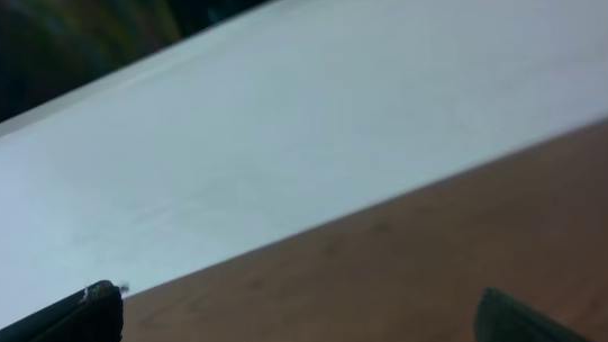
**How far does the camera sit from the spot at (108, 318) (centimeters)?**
8.9cm

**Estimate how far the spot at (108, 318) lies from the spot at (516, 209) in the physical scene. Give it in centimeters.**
54.8cm

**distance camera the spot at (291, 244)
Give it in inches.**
25.3in

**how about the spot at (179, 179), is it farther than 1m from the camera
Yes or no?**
no

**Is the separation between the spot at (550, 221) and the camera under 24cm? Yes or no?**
no

